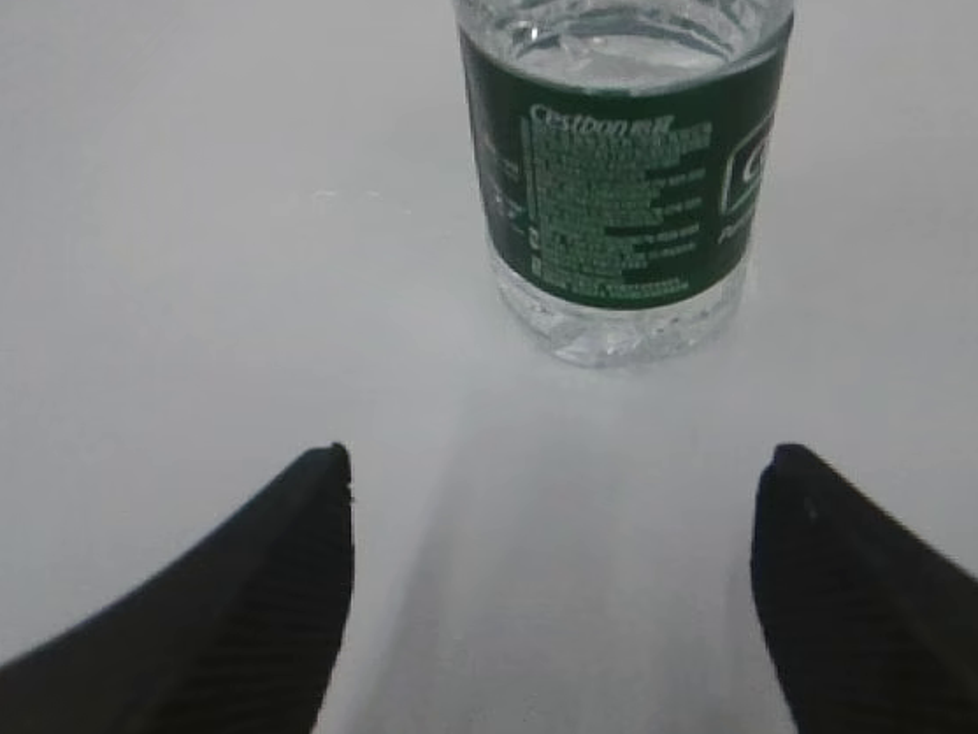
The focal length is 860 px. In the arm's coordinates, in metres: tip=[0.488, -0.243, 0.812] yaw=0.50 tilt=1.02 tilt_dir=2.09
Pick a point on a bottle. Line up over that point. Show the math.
Bottle: pixel (624, 28)
Going straight down, the gripper lands at: (552, 588)
Offset right in the image ≈ 0.013 m
Offset up in the image ≈ 0.060 m
Image right, in the arm's axes = (cos(yaw), sin(yaw)) = (cos(0.50), sin(0.50)) = (0.878, 0.479)
Image up, in the arm's axes = (-sin(yaw), cos(yaw)) = (-0.479, 0.878)
Move = offset right × image right + offset up × image up = 0.013 × (0.878, 0.479) + 0.060 × (-0.479, 0.878) = (-0.017, 0.059) m
Goal = tip + move = (0.488, -0.243) + (-0.017, 0.059) = (0.471, -0.184) m
Length of the move = √((-0.017)² + 0.059²) = 0.061 m
Lined up already (within 0.02 m)? 0.061 ≥ 0.02, so no
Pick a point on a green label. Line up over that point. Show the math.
Green label: pixel (618, 197)
Going straight down, the gripper lands at: (552, 588)
Offset right in the image ≈ 0.013 m
Offset up in the image ≈ 0.051 m
Image right, in the arm's axes = (cos(yaw), sin(yaw)) = (cos(0.50), sin(0.50)) = (0.878, 0.479)
Image up, in the arm's axes = (-sin(yaw), cos(yaw)) = (-0.479, 0.878)
Move = offset right × image right + offset up × image up = 0.013 × (0.878, 0.479) + 0.051 × (-0.479, 0.878) = (-0.013, 0.051) m
Goal = tip + move = (0.488, -0.243) + (-0.013, 0.051) = (0.475, -0.192) m
Length of the move = √((-0.013)² + 0.051²) = 0.053 m
Lined up already (within 0.02 m)? 0.053 ≥ 0.02, so no
